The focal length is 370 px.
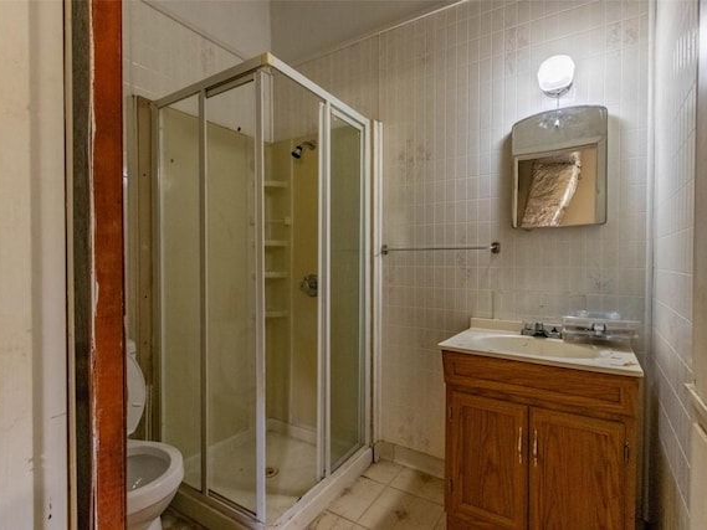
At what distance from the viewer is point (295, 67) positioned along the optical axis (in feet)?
7.82

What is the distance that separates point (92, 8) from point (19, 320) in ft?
0.98

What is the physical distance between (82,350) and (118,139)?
21cm

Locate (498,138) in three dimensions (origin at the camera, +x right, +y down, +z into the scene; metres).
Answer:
(0.69, -0.60, 1.75)

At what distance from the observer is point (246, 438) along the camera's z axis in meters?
1.75

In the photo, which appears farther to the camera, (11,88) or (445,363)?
(445,363)

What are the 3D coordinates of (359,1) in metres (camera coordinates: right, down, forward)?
(0.04, -1.51, 2.13)

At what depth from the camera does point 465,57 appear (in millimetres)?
1831

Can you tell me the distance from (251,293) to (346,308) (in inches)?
21.9

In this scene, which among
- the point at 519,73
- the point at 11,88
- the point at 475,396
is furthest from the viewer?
the point at 519,73

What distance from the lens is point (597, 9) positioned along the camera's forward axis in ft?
5.02

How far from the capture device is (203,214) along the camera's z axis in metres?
1.79

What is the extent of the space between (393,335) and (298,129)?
123 cm

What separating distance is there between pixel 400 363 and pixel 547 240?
3.21ft

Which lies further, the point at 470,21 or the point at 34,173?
the point at 470,21

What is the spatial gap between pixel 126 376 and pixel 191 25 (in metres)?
2.19

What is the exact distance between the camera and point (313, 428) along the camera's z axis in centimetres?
204

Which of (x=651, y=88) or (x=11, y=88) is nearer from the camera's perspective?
(x=11, y=88)

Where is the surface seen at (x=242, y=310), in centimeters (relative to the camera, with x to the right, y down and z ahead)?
(-53, 22, 181)

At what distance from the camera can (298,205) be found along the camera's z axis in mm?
1967

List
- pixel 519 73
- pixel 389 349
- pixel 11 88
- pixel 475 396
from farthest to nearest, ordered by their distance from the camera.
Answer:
pixel 389 349 > pixel 519 73 > pixel 475 396 > pixel 11 88

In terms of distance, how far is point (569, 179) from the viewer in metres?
1.58

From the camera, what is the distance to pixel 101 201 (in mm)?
371
